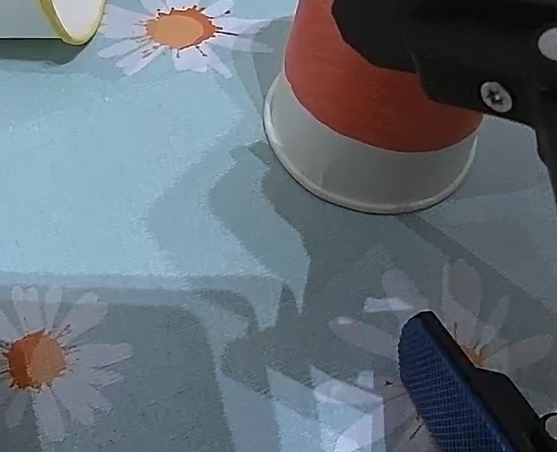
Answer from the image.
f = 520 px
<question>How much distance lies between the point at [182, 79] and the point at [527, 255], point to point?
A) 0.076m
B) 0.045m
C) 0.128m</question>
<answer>C</answer>
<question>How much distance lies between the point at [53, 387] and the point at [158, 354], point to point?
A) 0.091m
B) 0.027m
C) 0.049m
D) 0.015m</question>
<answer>B</answer>
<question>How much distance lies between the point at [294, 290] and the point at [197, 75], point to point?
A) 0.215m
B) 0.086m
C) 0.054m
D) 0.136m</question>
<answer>B</answer>
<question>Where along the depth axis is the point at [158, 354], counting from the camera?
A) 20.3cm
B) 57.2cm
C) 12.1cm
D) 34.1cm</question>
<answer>C</answer>
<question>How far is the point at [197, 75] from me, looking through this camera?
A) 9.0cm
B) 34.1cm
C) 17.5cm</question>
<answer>C</answer>
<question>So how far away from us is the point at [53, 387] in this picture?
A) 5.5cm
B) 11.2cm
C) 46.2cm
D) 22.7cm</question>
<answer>B</answer>
